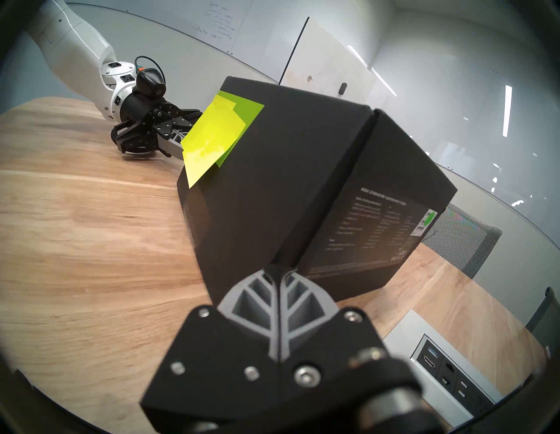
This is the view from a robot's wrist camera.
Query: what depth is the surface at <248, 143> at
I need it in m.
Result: 0.155 m.
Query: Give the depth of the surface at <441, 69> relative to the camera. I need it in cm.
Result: 191.1 cm.
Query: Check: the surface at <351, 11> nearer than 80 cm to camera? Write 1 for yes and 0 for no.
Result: 0
